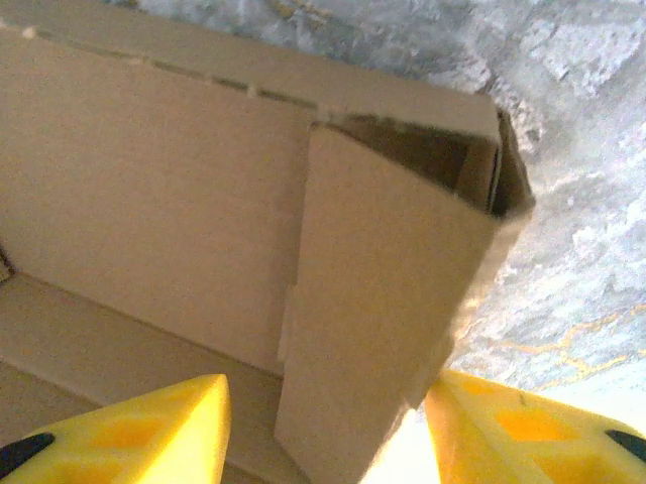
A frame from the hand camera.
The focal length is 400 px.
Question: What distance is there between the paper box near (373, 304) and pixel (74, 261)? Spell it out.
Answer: six inches

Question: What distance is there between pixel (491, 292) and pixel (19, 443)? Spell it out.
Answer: five inches

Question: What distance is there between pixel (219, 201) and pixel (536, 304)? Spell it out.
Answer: four inches

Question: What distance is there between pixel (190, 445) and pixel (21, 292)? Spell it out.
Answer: seven inches

